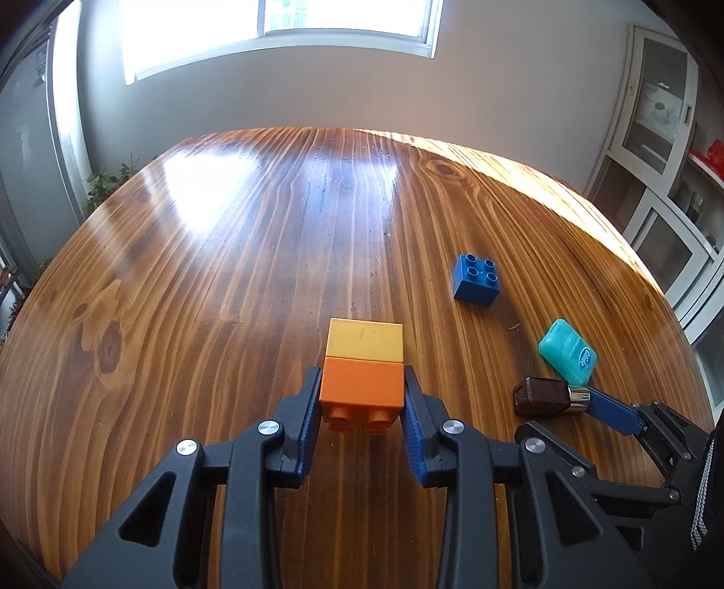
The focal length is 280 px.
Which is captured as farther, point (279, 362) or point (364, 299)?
point (364, 299)

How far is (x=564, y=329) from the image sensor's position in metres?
0.167

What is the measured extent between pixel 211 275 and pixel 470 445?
0.203 metres

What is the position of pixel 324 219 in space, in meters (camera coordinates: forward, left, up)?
(0.254, 0.031, 0.078)

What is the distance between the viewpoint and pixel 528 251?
260 mm

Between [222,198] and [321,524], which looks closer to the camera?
[321,524]

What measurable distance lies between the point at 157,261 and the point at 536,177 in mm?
677

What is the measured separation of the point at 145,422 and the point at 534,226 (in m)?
0.438

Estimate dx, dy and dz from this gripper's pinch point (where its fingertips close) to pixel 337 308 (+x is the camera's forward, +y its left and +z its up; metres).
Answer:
(0.054, 0.013, 0.031)

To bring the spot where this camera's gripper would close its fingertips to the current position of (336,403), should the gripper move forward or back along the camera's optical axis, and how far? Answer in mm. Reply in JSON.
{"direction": "back", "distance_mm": 35}

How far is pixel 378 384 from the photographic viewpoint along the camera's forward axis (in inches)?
3.93

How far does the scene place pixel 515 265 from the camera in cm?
23.9

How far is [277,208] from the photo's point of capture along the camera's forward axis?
0.263 meters

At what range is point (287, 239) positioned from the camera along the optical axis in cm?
22.9

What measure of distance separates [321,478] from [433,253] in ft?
0.637

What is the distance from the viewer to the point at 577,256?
27.6 cm

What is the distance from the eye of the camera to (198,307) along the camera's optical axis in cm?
17.4

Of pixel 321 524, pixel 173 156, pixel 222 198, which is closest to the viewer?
pixel 321 524

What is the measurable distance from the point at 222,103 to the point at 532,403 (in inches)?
49.66

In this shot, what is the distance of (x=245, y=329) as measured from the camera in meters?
0.167

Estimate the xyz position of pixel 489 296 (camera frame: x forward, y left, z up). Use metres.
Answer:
(0.189, -0.097, 0.005)

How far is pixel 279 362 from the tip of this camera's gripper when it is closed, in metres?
0.051

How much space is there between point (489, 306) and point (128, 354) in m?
0.266

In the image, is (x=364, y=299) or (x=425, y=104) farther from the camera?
(x=425, y=104)

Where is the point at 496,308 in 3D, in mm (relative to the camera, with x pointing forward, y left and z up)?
(198, -108, -4)

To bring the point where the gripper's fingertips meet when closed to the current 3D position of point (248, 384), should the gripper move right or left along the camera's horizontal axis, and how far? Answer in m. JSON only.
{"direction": "left", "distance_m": 0.061}

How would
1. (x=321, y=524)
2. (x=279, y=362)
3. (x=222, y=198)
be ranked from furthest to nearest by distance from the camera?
(x=222, y=198) → (x=279, y=362) → (x=321, y=524)
